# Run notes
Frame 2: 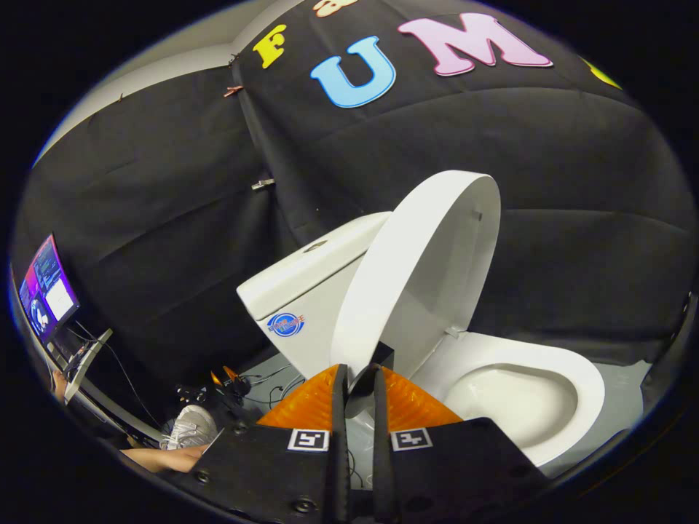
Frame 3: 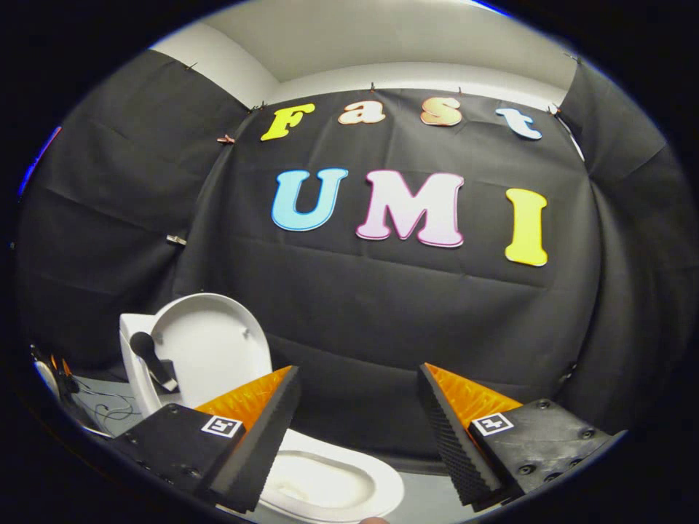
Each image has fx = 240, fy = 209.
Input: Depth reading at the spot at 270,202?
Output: Around 1.039 m
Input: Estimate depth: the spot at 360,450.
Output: Around 0.611 m
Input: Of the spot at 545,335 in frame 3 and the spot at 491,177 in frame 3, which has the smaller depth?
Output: The spot at 545,335 in frame 3
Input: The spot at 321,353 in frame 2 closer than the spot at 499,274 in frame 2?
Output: Yep
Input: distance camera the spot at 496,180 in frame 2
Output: Around 0.504 m
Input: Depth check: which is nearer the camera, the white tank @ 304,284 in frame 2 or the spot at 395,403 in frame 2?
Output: The spot at 395,403 in frame 2
